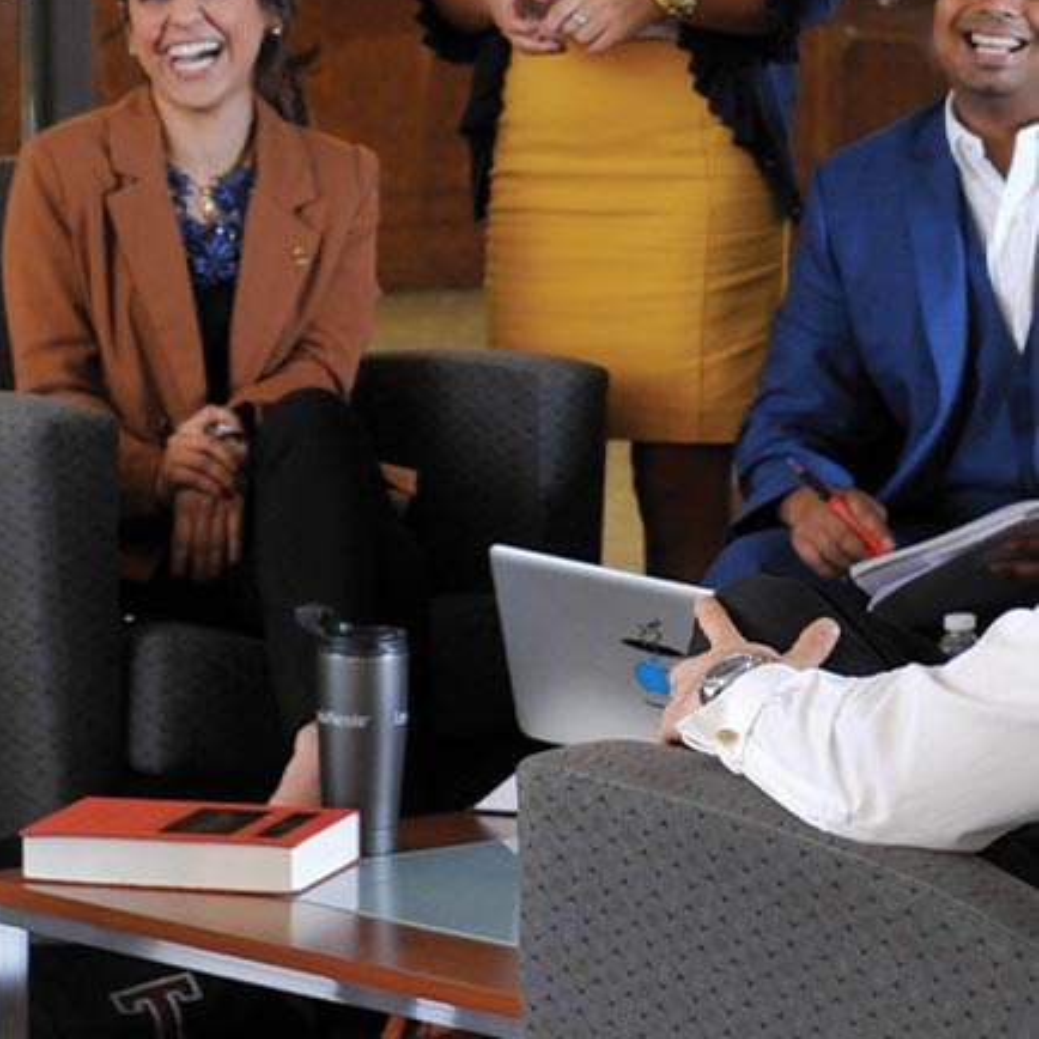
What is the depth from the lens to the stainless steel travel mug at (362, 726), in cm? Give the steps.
Edge pixels: (365, 625), (365, 857)
Actual size parallel to the image plane ≈ 21.1 cm
Size in pixels = 857 − 625 = 232 px
Focal length ≈ 6030 px
Distance from the camera = focal length × actual size ÷ size in pixels = 6030 × 21.1 ÷ 232 = 548.4 cm
